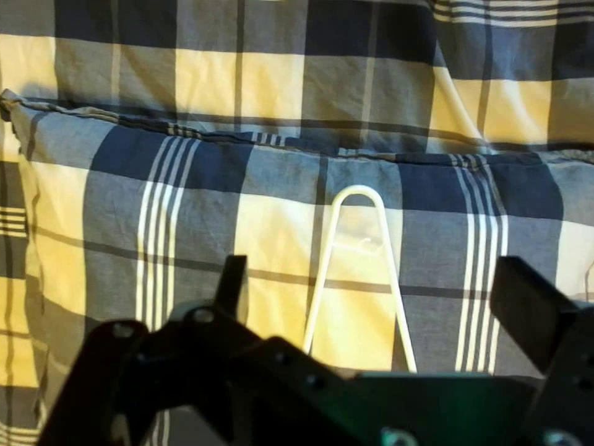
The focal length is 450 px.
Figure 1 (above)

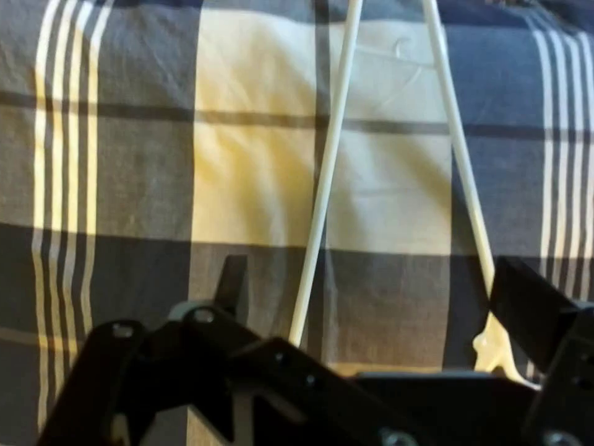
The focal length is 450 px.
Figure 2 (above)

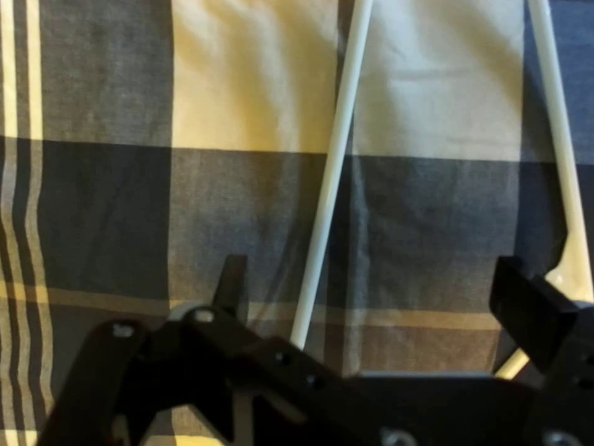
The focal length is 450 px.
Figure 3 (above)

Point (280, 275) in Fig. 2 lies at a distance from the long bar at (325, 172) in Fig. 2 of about 6.7 cm.
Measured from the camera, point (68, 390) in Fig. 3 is 8.7 cm away.
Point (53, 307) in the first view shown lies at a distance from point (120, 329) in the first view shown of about 43.6 cm.
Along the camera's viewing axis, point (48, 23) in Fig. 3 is 19.5 cm out.
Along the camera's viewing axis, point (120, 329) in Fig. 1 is 10.4 cm out.
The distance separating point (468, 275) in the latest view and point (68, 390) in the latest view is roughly 17.6 cm.
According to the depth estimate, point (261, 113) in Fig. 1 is 54.6 cm from the camera.
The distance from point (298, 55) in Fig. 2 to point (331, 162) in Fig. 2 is 7.2 cm.
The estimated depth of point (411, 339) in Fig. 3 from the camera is 21.8 cm.
